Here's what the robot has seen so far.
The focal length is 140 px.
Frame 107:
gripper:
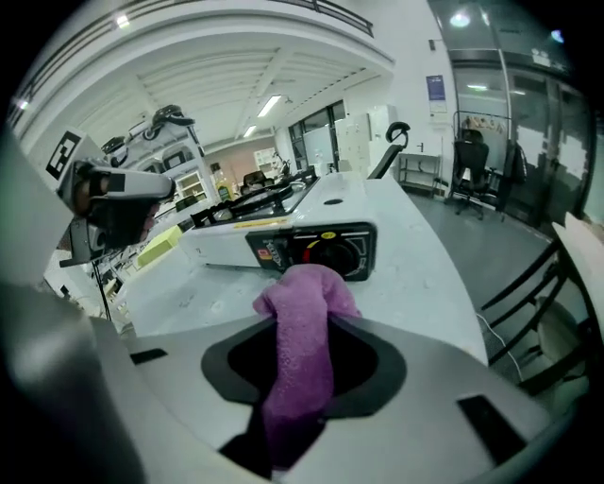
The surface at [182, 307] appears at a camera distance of one hundred seventy-five millimetres.
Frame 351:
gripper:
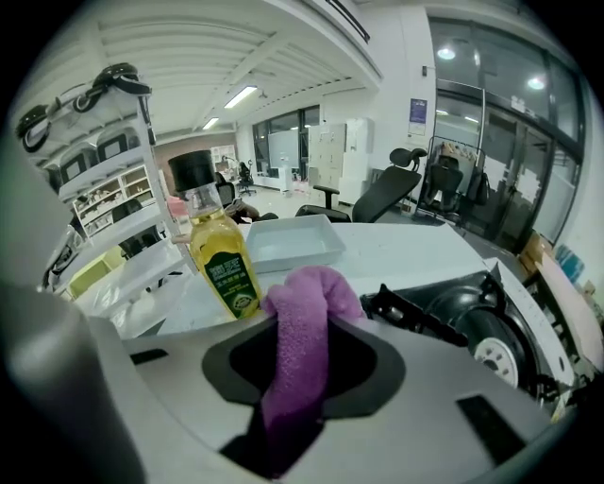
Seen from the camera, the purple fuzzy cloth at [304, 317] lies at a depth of seventy-five millimetres.
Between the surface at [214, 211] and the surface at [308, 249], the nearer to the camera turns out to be the surface at [214, 211].
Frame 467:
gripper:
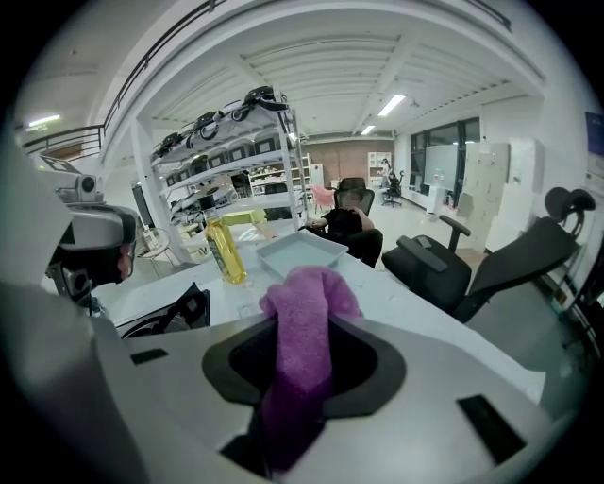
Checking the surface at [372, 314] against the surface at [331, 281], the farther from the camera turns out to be the surface at [372, 314].
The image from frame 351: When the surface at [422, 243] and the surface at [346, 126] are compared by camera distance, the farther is the surface at [346, 126].
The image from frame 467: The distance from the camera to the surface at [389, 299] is two hundred nineteen millimetres.
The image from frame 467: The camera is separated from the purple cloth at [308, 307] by eighty-two millimetres.
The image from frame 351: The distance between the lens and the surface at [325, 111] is two thousand five hundred sixty-nine millimetres.
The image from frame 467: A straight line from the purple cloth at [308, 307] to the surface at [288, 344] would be twenty-five millimetres long.
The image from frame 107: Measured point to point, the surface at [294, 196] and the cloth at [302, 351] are two hundred fourteen millimetres apart.
